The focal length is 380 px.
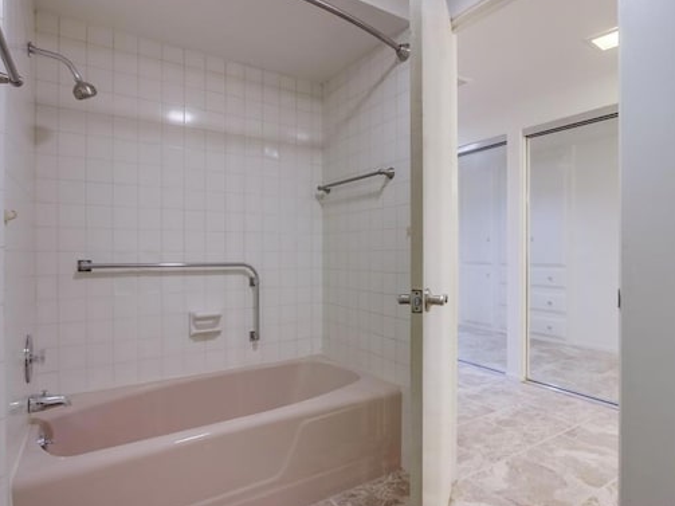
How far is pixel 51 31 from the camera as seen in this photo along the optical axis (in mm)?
1892

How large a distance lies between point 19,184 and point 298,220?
4.64ft

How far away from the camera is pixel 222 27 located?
196 cm

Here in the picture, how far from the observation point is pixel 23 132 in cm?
155

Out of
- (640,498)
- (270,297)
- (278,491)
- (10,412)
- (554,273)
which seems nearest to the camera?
(640,498)

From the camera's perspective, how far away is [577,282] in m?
3.72

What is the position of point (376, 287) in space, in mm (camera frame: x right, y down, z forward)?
(227, 196, 2113)

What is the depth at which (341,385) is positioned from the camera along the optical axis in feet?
7.27

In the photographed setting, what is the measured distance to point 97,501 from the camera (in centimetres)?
128

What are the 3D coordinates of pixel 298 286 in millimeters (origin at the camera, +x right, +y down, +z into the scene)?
(-249, 223, 2542)

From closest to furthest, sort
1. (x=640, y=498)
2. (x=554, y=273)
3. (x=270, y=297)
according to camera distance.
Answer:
(x=640, y=498) < (x=270, y=297) < (x=554, y=273)

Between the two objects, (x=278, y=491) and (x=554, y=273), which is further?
(x=554, y=273)

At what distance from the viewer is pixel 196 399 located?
216 centimetres

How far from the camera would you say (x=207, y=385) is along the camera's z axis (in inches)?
86.2

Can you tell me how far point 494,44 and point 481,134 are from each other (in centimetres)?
110

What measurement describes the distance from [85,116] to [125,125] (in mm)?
171

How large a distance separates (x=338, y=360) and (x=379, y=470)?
730 mm

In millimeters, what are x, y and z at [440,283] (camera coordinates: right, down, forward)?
(377, 111, 1336)

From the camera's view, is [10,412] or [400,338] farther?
[400,338]

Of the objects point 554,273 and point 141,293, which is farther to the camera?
point 554,273

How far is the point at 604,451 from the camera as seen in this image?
1839mm

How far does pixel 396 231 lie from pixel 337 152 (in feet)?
2.60

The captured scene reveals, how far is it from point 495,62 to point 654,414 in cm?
226
